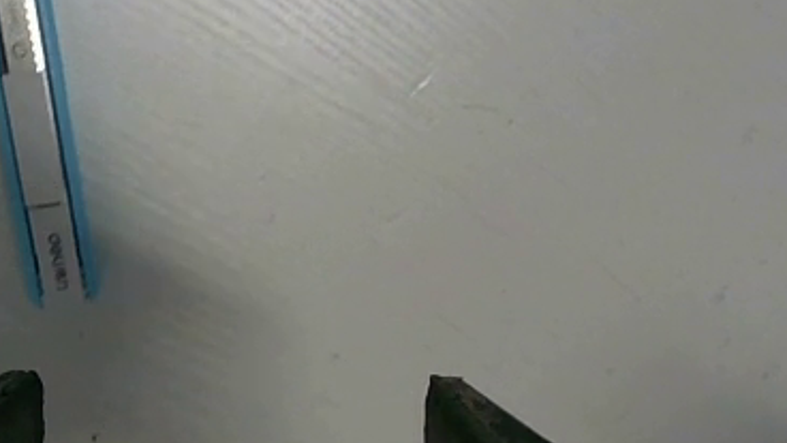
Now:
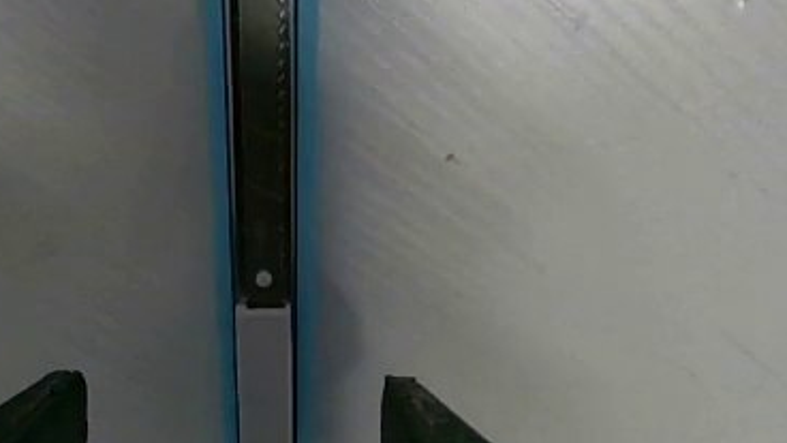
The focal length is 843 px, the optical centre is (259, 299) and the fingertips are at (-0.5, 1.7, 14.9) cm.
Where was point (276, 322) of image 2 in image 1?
[33, 78]
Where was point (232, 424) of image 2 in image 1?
[16, 188]
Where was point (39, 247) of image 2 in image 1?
out of view
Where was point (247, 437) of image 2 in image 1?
[29, 194]
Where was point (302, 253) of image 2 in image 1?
[51, 37]
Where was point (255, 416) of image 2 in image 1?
[32, 172]
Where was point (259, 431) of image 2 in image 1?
[37, 186]
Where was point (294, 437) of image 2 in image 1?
[67, 190]
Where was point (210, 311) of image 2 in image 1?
out of view
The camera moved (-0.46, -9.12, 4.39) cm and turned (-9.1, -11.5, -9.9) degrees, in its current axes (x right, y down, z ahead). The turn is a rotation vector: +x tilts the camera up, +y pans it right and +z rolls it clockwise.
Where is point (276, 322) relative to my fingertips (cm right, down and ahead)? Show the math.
In image 1: (33, 78)
Lens distortion: small
Corrected for the turn = (33, 78) rotated by (9.1, 11.5, 9.9) degrees = (253, -86)
Disparity in y = -86 - 322 = -408 px
Pixels from centre = -86 - 299 = -385 px
Depth = (focal length × move down - pixels from centre × move ahead) / disparity = (843 × (-9.12) - (-385) × 4.39) / (-408) = (-7688.16 - (-1690.15)) / (-408) = -5998.01 / (-408) = 14.7 cm
Right of the camera = (x - centre x) × depth / focal length = (276 - 259) × 14.7 / 843 = 0.3 cm
Down from the camera = (y - centre y) × depth / focal length = (322 - 299) × 14.7 / 843 = 0.4 cm
From the fingertips = (right, down, depth) - fingertips = (0.3, 0.4, 14.7) - (-0.5, 1.7, 14.9) = (0.8, -1.3, -0.2) cm
Between the fingers? maybe
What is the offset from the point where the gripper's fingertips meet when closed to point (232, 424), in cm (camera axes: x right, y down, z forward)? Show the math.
In image 1: (16, 188)
Lens distortion: small
Corrected for the turn = (16, 188) rotated by (9.1, 11.5, 9.9) degrees = (219, 28)
Disparity in y = 28 - 424 = -396 px
Pixels from centre = 28 - 299 = -271 px
Depth = (focal length × move down - pixels from centre × move ahead) / disparity = (843 × (-9.12) - (-271) × 4.39) / (-396) = (-7688.16 - (-1189.69)) / (-396) = -6498.47 / (-396) = 16.4 cm
Right of the camera = (x - centre x) × depth / focal length = (232 - 259) × 16.4 / 843 = -0.5 cm
Down from the camera = (y - centre y) × depth / focal length = (424 - 299) × 16.4 / 843 = 2.4 cm
From the fingertips = (right, down, depth) - fingertips = (-0.5, 2.4, 16.4) - (-0.5, 1.7, 14.9) = (0.0, 0.7, 1.5) cm
Between the fingers? maybe
